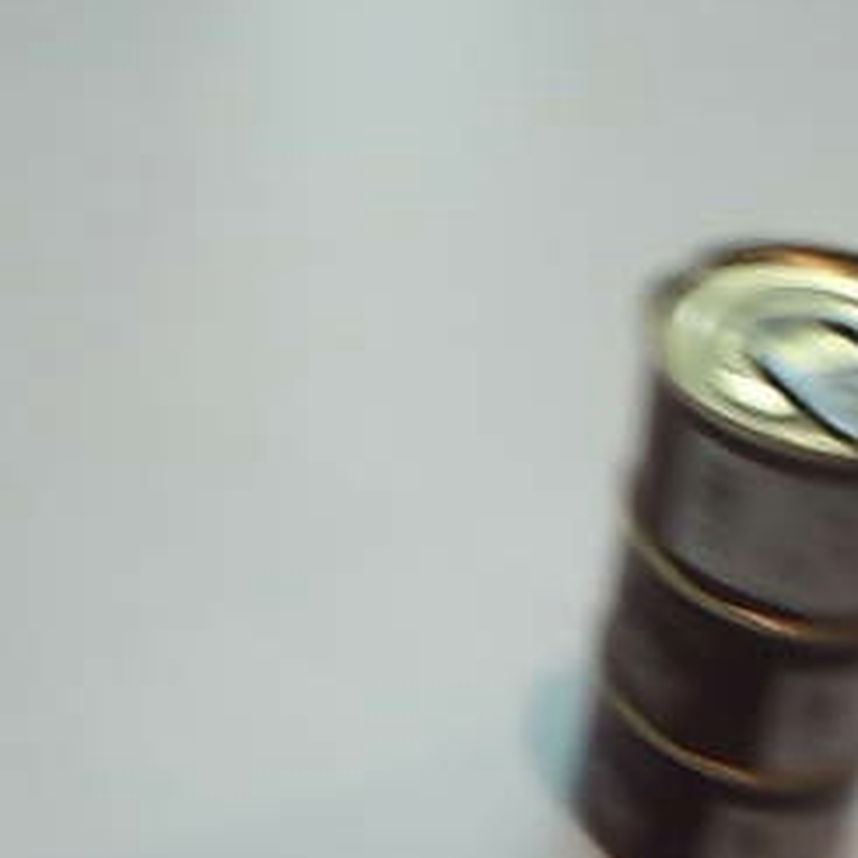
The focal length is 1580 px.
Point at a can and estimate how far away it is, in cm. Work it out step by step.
Location: (828, 386)
Opposite edges: (803, 614), (833, 251)
Apparent size = sqrt((833 - 803)^2 + (614 - 251)^2) = 364 px
Real size: about 6.0 cm
Depth = focal length * real size / apparent size = 1580 * 6.0 / 364 = 26.0 cm
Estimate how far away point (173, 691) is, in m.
0.317
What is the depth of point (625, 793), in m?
0.284
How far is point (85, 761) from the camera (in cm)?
30.1
